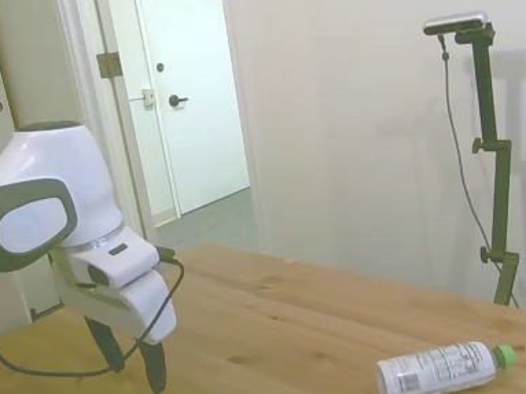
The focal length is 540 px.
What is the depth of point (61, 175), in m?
0.565
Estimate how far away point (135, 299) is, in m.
0.584
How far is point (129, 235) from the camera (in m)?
0.633
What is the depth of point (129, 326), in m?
0.623
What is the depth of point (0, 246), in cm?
50.8
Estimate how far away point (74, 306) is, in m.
0.701
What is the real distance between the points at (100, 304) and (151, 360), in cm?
9.1
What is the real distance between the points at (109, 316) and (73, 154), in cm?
20.5
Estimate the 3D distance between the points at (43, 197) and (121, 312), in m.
0.171
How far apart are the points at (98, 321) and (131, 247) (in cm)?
15.6
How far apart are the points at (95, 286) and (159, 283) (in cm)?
8.1
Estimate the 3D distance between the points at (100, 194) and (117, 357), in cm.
25.9
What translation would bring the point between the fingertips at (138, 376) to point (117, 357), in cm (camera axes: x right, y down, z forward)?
-3.3, -1.9, 2.1
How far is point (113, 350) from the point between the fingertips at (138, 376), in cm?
5.0
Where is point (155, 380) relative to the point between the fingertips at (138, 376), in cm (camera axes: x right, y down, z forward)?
3.3, -0.9, -4.0
